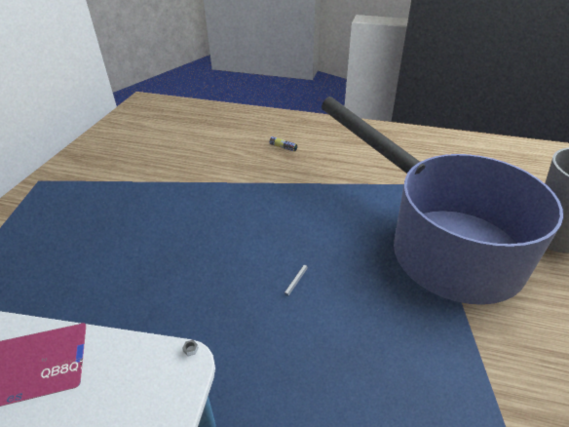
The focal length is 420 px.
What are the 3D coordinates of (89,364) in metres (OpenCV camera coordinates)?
(-0.139, 0.107, 0.303)

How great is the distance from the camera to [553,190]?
501mm

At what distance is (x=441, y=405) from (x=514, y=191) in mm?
289

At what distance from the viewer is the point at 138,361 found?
30.4 centimetres

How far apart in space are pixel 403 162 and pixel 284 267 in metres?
0.20

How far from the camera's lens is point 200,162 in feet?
2.32

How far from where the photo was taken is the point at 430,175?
1.811 feet

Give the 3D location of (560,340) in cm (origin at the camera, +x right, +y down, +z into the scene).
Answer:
(29.0, 13.4, 43.8)

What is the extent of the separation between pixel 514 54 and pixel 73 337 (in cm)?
158.5

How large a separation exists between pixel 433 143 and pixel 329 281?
379mm

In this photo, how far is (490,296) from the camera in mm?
466

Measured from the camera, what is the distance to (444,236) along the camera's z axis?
435 millimetres

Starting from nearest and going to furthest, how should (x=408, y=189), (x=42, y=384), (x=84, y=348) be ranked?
1. (x=42, y=384)
2. (x=84, y=348)
3. (x=408, y=189)

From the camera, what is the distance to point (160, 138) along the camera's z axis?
0.77 metres

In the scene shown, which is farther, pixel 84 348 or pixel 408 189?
pixel 408 189

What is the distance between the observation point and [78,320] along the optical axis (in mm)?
468

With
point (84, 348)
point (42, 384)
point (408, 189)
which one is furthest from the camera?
point (408, 189)

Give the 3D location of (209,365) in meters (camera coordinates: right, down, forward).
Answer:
(-0.053, 0.107, 0.301)

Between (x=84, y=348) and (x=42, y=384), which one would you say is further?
(x=84, y=348)

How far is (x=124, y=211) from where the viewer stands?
2.007 ft

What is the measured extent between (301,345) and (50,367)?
0.23m

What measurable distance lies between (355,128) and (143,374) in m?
0.41
